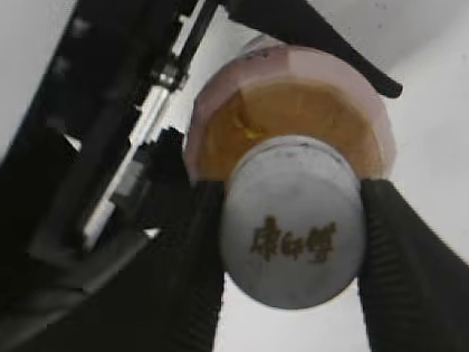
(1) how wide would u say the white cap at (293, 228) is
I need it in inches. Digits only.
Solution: 1.0
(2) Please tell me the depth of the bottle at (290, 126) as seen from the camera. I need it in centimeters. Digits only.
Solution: 13.6
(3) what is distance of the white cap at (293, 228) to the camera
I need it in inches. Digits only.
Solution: 3.8
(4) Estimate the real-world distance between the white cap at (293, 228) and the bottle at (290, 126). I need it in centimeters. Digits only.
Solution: 4.2
